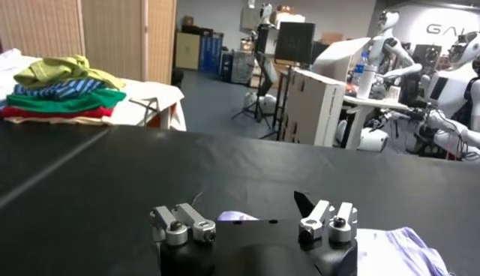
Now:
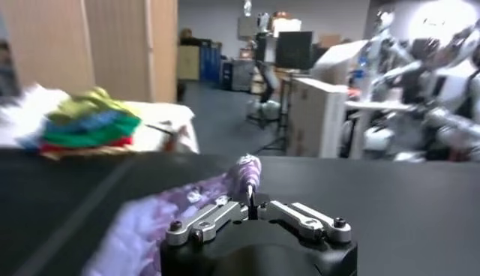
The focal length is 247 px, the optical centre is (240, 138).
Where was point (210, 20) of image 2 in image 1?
[212, 9]
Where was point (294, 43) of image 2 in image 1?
[295, 35]
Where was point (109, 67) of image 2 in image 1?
[104, 47]
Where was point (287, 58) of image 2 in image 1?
[287, 49]
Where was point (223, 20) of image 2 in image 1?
[225, 10]
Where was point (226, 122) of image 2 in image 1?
[222, 113]
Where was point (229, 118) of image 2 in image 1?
[225, 110]
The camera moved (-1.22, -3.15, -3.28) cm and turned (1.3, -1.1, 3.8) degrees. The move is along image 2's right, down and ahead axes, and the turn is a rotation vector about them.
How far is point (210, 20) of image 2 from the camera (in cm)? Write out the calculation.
Same point in image 1: (212, 9)
Lens distortion: small
Without the rotation = (212, 9) rotated by (-1.3, 1.1, -3.8) degrees = (209, 18)
Parallax in y = 18 - 20 = -2 px, too small to triangulate
Estimated depth: about 609.9 cm
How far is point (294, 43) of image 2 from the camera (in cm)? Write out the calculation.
Same point in image 1: (295, 35)
Lens distortion: small
Without the rotation = (295, 35) rotated by (-1.3, 1.1, -3.8) degrees = (293, 38)
Parallax in y = 38 - 43 = -5 px, too small to triangulate
Estimated depth: about 214.7 cm
